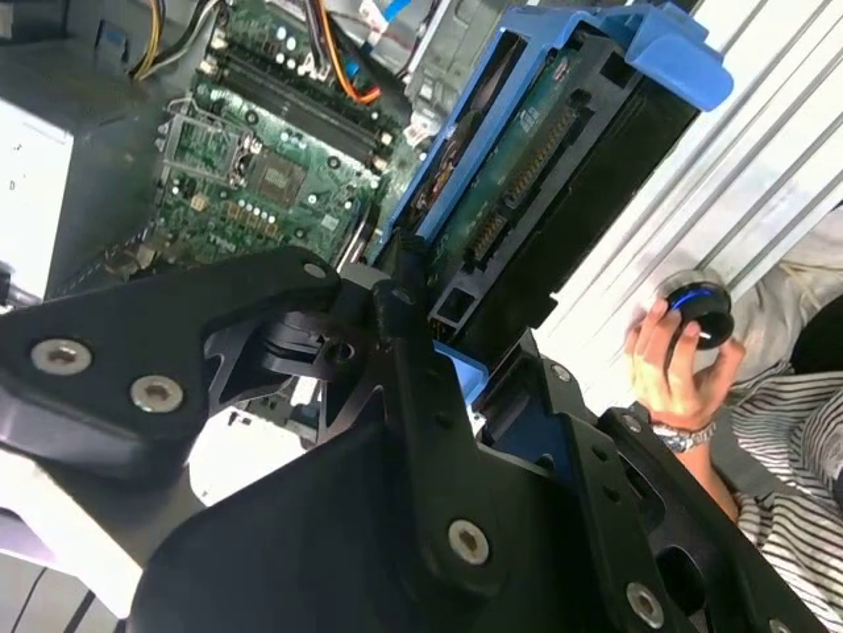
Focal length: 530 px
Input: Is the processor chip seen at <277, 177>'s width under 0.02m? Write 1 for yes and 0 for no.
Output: 0
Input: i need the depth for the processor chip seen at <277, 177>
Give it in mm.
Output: Approximately 455mm
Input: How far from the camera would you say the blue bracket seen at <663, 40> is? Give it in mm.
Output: Approximately 90mm
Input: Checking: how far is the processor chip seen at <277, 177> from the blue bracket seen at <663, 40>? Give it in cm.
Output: Approximately 40.7cm
